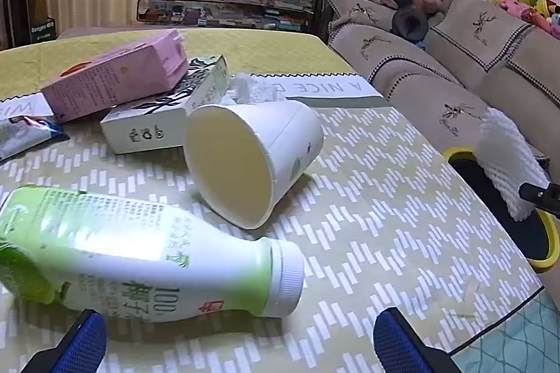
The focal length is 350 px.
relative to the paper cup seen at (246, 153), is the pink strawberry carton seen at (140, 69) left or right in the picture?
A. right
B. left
B. left
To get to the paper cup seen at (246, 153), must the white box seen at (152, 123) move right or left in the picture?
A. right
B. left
A. right
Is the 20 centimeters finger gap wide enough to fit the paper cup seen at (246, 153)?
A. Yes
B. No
A. Yes
